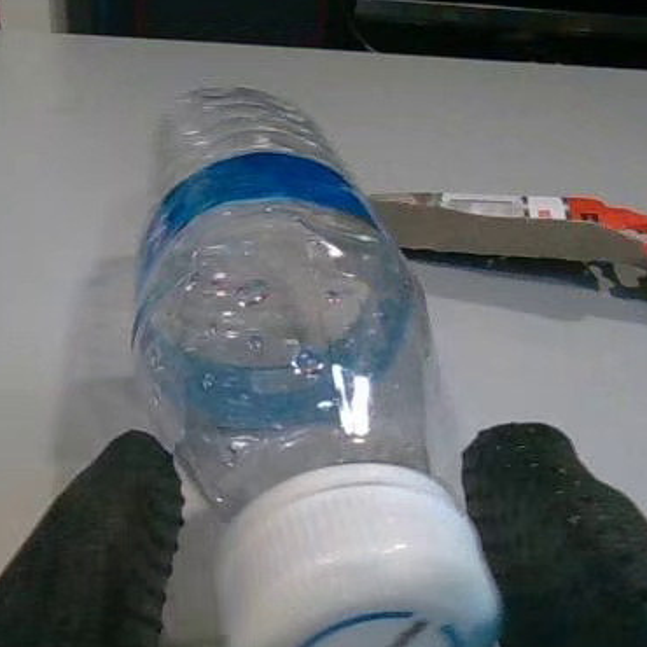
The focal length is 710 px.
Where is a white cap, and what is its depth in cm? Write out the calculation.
Pixel: (361, 598)
Endpoints: (224, 622), (485, 564)
Span in the image = sqrt((485 - 224)^2 + (622 - 564)^2) = 267 px
True span: about 2.9 cm
Depth = focal length * true span / span in the image = 710 * 2.9 / 267 = 7.7 cm
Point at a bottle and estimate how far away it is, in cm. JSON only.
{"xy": [284, 354], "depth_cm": 10.4}
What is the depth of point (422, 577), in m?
0.07
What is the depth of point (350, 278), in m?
0.11
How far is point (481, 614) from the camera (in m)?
0.07
